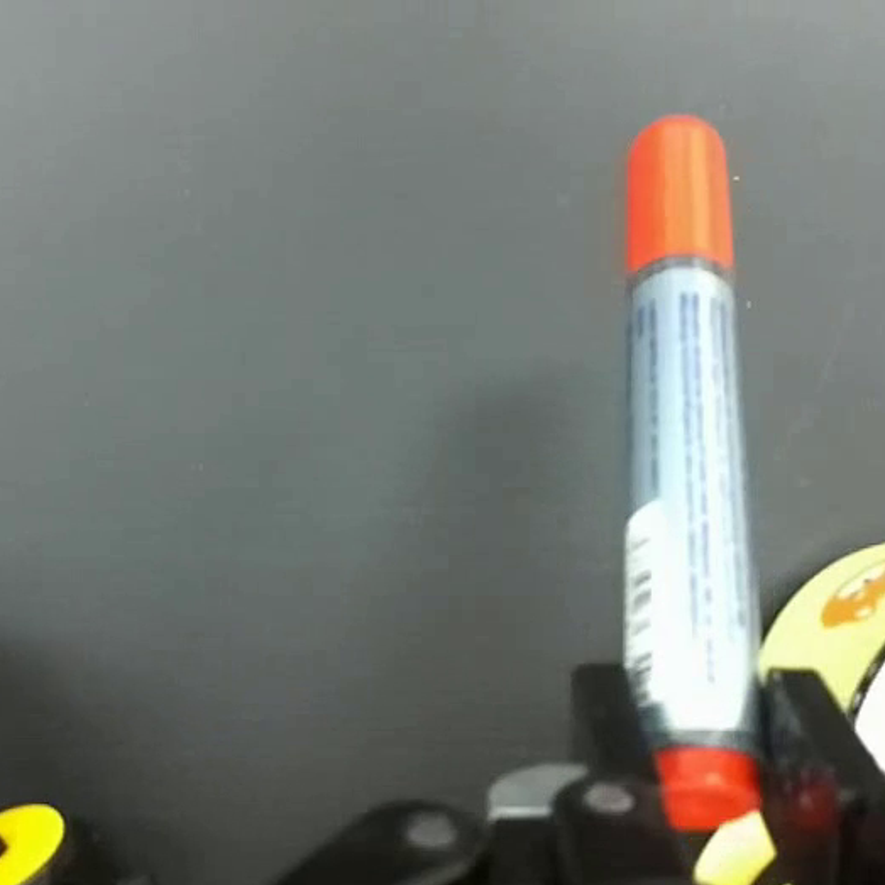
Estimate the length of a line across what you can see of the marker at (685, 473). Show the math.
True span ≈ 1.6 cm
Edges: (632, 474), (744, 472)
Span in the image = √((744 - 632)² + (474 - 472)²) = 112 px
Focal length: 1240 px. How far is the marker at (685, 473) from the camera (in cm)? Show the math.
Depth = focal length × true span / span in the image = 1240 × 1.6 / 112 = 17.7 cm
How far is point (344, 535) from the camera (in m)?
0.329
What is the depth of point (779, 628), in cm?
32.9
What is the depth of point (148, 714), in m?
0.332
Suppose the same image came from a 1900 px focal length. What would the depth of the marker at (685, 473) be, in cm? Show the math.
Depth = focal length × true span / span in the image = 1900 × 1.6 / 112 = 27.1 cm
